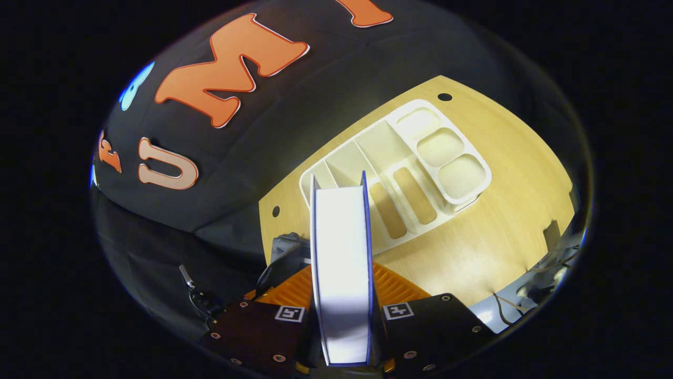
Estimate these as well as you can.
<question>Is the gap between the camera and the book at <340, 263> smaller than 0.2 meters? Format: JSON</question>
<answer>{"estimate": true}</answer>
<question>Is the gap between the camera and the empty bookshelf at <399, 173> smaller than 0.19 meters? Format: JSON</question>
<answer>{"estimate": false}</answer>
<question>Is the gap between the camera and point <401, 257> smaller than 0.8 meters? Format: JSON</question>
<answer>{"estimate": true}</answer>
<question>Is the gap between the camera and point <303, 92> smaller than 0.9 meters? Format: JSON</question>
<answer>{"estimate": true}</answer>
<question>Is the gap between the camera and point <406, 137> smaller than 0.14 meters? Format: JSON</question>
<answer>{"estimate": false}</answer>
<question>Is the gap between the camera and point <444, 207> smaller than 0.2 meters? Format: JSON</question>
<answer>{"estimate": false}</answer>
